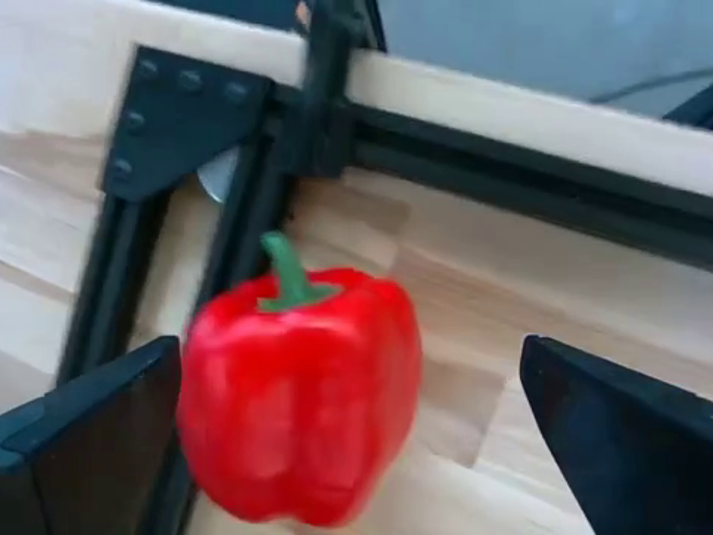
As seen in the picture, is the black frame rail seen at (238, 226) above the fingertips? Yes.
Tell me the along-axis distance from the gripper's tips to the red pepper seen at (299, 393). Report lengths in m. 0.016 m.
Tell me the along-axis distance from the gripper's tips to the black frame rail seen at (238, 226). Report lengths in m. 0.090 m.
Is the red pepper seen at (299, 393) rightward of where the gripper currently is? No.
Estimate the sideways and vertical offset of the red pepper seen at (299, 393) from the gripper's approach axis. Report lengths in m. Left 0.013 m, down 0.020 m.
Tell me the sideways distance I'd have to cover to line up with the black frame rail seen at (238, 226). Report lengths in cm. Left 3.9 cm.
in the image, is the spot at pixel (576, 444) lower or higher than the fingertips Lower.
